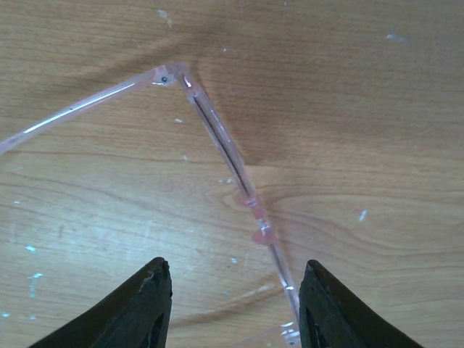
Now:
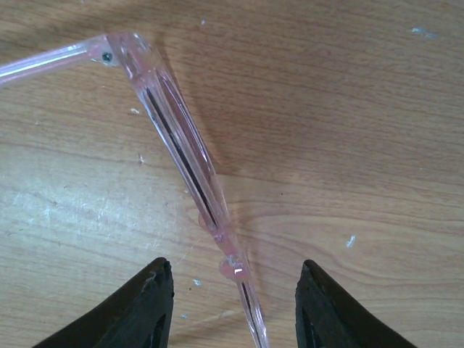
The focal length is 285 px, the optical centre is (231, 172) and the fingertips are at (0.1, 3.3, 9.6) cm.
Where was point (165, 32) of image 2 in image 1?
[197, 60]
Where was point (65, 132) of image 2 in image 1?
[128, 141]
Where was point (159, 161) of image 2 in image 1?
[198, 158]
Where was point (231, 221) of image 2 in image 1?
[259, 200]
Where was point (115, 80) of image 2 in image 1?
[163, 99]
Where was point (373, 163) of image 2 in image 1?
[371, 145]
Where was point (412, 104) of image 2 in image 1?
[397, 94]
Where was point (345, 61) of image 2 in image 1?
[336, 66]
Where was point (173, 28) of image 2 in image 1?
[203, 57]
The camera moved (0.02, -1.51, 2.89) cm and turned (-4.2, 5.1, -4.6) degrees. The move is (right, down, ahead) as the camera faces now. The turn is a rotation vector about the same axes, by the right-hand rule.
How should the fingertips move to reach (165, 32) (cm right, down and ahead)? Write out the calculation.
Match in image 1: (197, 60)
Lens distortion: small
Without the rotation = (197, 60) rotated by (4.2, -5.1, 4.6) degrees = (180, 30)
Disparity in x = 180 - 165 = 15 px
Pixels from centre = 180 - 231 = -51 px
Depth = (focal length * move right - pixels from centre * move ahead) / disparity = (285 * 0.02 - (-51) * 2.89) / 15 = (5.7 - (-147.39)) / 15 = 153.09 / 15 = 10.2 cm
Right of the camera = (x - centre x) * depth / focal length = (165 - 231) * 10.2 / 285 = -2.4 cm
Down from the camera = (y - centre y) * depth / focal length = (32 - 172) * 10.2 / 285 = -5.0 cm
Offset = (right, down, depth) - fingertips = (-2.4, -5.0, 10.2) - (0.1, 3.3, 9.6) = (-2.5, -8.3, 0.6) cm
Between the fingers? no
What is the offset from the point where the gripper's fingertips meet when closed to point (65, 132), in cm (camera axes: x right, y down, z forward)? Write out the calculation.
Match in image 1: (128, 141)
Lens distortion: small
Without the rotation = (128, 141) rotated by (4.2, -5.1, 4.6) degrees = (101, 108)
Disparity in x = 101 - 65 = 36 px
Pixels from centre = 101 - 231 = -130 px
Depth = (focal length * move right - pixels from centre * move ahead) / disparity = (285 * 0.02 - (-130) * 2.89) / 36 = (5.7 - (-375.7)) / 36 = 381.4 / 36 = 10.6 cm
Right of the camera = (x - centre x) * depth / focal length = (65 - 231) * 10.6 / 285 = -6.2 cm
Down from the camera = (y - centre y) * depth / focal length = (132 - 172) * 10.6 / 285 = -1.5 cm
Offset = (right, down, depth) - fingertips = (-6.2, -1.5, 10.6) - (0.1, 3.3, 9.6) = (-6.3, -4.8, 1.0) cm
Between the fingers? no
